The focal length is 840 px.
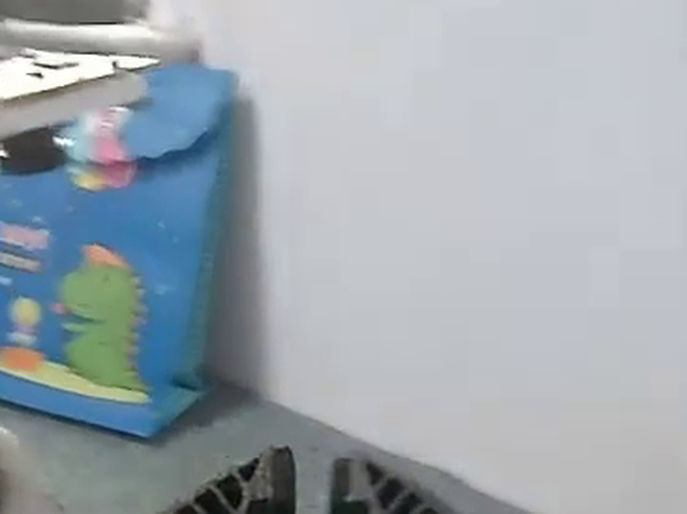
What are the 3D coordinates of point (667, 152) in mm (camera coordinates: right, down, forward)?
(172, -55, 451)

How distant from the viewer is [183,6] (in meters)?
0.656

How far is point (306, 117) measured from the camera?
0.601 meters

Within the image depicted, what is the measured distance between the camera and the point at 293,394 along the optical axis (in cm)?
65.5

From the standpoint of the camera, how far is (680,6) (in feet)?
1.426

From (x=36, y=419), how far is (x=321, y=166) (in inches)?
10.54

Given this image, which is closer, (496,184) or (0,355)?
(496,184)

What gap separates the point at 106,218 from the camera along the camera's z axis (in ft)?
2.008

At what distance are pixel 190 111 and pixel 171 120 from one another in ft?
0.049

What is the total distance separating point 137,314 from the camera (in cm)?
60.4

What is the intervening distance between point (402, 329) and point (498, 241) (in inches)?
3.96

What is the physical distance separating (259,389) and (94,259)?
161mm

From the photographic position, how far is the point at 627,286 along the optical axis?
47.7 cm

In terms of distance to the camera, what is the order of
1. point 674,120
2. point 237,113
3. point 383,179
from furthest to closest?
point 237,113
point 383,179
point 674,120

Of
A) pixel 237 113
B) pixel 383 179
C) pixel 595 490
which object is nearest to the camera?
pixel 595 490

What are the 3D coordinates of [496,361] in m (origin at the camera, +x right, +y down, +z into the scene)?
(0.099, 0.067, 0.541)

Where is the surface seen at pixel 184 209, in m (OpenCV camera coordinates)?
(-0.110, -0.033, 0.597)

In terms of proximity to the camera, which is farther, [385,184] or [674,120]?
[385,184]

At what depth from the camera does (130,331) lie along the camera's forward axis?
608mm

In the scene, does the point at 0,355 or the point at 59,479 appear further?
the point at 0,355

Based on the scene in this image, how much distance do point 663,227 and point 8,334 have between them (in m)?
0.457

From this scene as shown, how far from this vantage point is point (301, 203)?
62.0 cm

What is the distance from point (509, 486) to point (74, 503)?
0.891 feet
